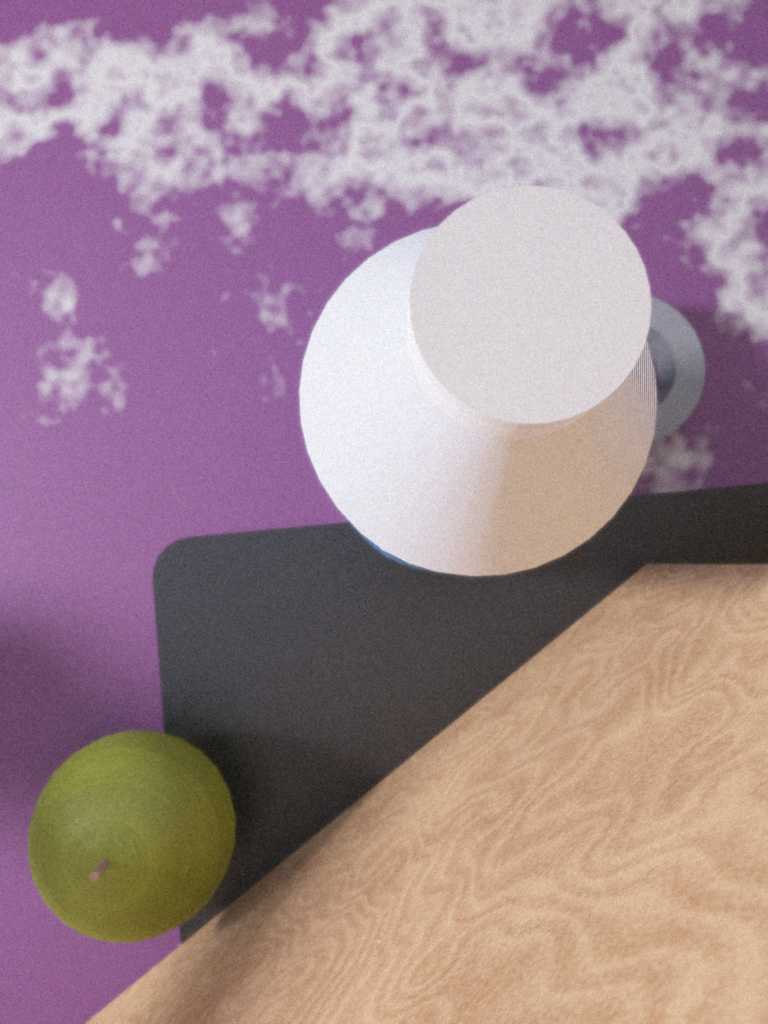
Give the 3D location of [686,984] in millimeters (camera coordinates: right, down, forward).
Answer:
(34, 53, 99)

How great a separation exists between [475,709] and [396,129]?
20.8cm

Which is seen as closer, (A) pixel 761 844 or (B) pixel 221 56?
(A) pixel 761 844

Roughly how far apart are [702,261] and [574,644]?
14.7 cm

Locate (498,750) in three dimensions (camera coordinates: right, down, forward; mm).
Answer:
(30, 64, 236)

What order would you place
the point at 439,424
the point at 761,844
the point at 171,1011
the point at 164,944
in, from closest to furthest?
the point at 761,844, the point at 439,424, the point at 171,1011, the point at 164,944

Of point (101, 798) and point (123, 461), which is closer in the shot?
point (101, 798)

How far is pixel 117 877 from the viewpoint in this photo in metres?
0.248

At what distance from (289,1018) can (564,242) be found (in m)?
0.153

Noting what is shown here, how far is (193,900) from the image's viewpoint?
26.0cm

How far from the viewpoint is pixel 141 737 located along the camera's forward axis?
0.896ft

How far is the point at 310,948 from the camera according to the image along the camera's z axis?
0.663 ft

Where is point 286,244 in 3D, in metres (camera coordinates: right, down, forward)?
(-0.035, -0.096, 0.317)

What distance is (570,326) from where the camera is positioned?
0.109 m

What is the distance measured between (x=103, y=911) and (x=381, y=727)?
0.104 metres

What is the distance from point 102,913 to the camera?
0.250 metres

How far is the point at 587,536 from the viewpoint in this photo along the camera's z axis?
0.551 ft

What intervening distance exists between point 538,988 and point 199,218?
0.904 feet

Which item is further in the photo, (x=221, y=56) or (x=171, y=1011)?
(x=221, y=56)

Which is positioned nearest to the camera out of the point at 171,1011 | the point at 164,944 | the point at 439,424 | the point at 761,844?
the point at 761,844

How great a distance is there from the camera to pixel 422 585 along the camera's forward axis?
309mm

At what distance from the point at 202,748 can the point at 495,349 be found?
0.235 metres

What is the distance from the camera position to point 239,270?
317 millimetres
